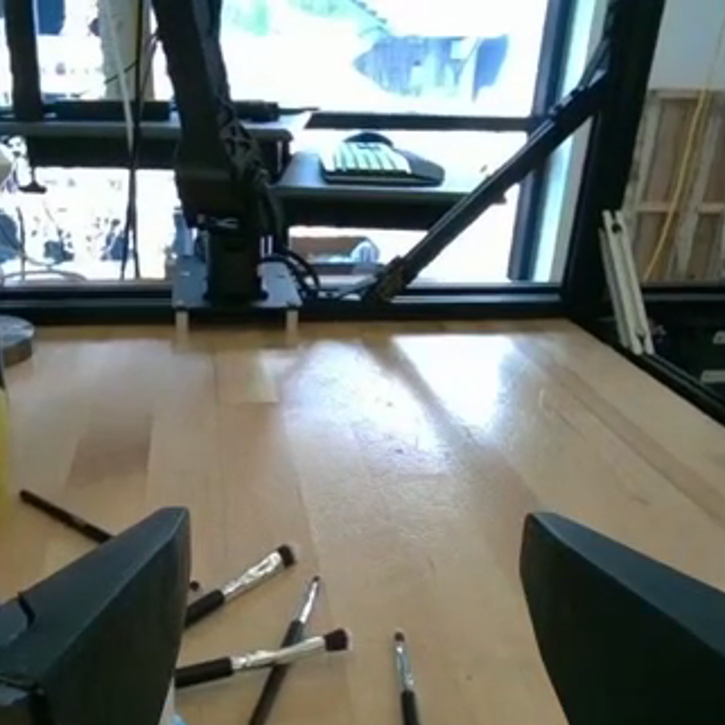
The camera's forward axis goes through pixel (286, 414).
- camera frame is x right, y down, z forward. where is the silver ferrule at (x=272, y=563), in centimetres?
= [-0.8, 7.6, 37.2]
